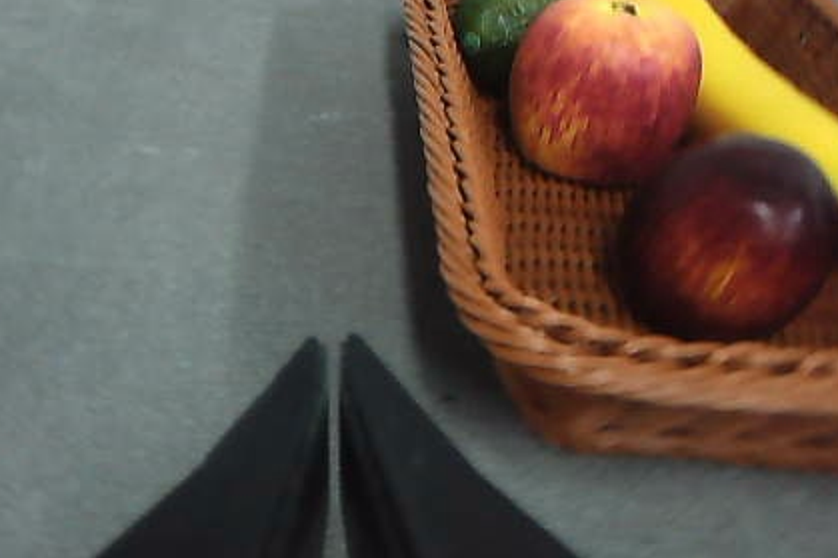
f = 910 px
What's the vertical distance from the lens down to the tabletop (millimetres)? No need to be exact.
206

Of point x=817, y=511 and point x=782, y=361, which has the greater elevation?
point x=782, y=361

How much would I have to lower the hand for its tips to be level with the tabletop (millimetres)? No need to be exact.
115

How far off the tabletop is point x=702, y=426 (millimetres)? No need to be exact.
30

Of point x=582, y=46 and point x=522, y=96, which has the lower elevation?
point x=522, y=96

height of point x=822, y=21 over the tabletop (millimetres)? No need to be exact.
59

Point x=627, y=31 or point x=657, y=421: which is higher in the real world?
point x=627, y=31

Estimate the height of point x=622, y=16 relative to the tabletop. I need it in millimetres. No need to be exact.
78

